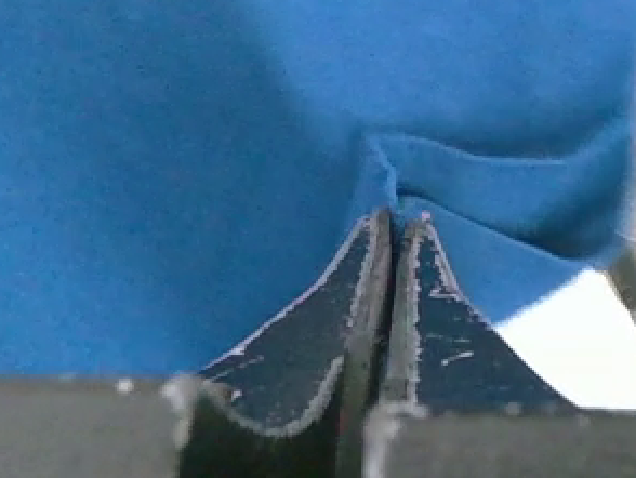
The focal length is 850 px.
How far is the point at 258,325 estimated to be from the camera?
7.17 inches

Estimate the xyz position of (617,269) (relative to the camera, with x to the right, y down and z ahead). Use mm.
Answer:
(64, 7, 177)

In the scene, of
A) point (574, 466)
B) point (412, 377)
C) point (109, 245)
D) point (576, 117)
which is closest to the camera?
point (574, 466)

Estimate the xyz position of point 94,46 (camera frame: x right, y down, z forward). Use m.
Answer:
(-0.046, -0.040, 0.180)

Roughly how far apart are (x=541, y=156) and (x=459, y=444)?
0.466 feet

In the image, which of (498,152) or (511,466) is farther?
(498,152)

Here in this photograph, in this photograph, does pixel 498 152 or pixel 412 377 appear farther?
pixel 498 152

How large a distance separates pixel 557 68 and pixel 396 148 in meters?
0.04

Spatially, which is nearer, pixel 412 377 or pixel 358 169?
pixel 412 377

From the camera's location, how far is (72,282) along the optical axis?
7.42 inches

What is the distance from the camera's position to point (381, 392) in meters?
0.08

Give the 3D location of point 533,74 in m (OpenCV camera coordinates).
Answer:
(0.043, -0.033, 0.164)

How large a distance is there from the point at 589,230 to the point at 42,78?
0.388 feet

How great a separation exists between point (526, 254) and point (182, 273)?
0.235ft

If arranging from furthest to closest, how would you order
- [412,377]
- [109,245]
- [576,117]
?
[109,245], [576,117], [412,377]

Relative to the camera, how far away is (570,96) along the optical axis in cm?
16.5

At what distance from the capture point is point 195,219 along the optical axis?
182mm

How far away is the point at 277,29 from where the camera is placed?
171 mm

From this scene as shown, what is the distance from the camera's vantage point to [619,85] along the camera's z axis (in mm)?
166

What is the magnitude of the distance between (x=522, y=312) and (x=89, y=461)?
15.2cm

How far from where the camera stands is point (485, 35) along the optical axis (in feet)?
0.54

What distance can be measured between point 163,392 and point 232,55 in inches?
5.73

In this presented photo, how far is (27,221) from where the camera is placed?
0.616 ft
